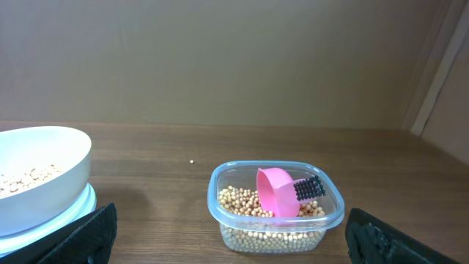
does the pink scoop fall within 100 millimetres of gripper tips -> No.
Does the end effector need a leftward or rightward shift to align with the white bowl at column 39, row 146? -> Left.
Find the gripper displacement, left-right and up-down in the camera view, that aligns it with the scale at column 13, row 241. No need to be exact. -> 231 millimetres left / 138 millimetres down.
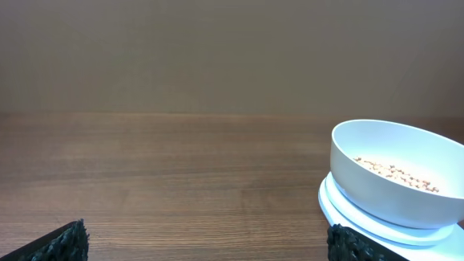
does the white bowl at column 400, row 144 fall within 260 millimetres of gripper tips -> No.
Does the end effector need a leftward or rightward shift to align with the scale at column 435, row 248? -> Right.
